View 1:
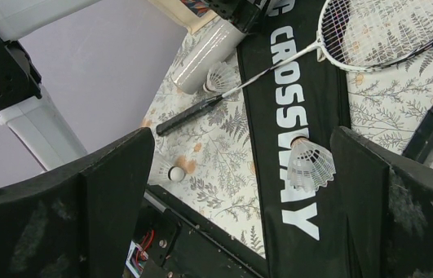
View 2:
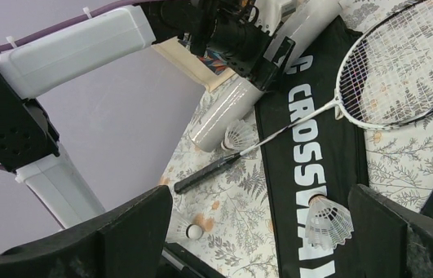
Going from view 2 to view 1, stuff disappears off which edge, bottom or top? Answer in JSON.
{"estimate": "top"}

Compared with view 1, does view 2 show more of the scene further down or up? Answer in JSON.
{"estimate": "up"}

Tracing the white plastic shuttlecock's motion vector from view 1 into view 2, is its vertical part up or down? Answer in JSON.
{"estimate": "down"}

